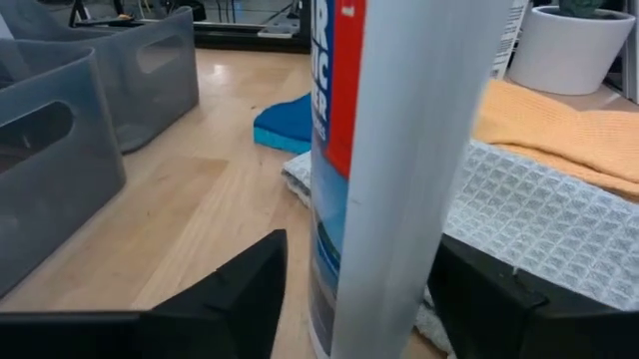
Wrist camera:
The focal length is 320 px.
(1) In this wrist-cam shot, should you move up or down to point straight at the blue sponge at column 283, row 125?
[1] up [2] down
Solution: [1]
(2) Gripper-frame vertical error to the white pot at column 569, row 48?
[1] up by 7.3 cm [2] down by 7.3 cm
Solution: [1]
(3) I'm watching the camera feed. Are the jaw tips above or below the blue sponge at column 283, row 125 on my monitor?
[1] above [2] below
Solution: [2]
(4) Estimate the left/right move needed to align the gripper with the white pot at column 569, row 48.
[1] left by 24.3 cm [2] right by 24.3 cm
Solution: [2]
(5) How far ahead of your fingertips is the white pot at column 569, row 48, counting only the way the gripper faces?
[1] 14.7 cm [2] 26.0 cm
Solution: [2]
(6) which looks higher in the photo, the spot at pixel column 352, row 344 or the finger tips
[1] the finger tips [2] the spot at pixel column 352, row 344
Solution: [1]
